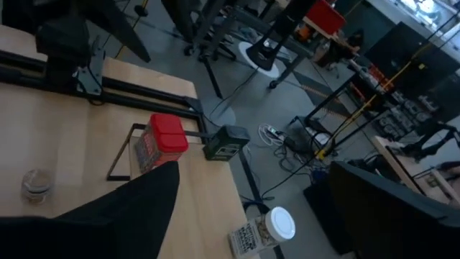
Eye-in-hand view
How far is the dark green tin at pixel [226, 142] displaced sideways from the gripper fingers?
=> 22 mm to the left
whats the distance to the red tin at pixel [159, 141] from the gripper fingers
=> 242 mm
How far forward of the tool tip is the dark green tin at pixel [226, 142], along the tool axis?
=> 302 mm
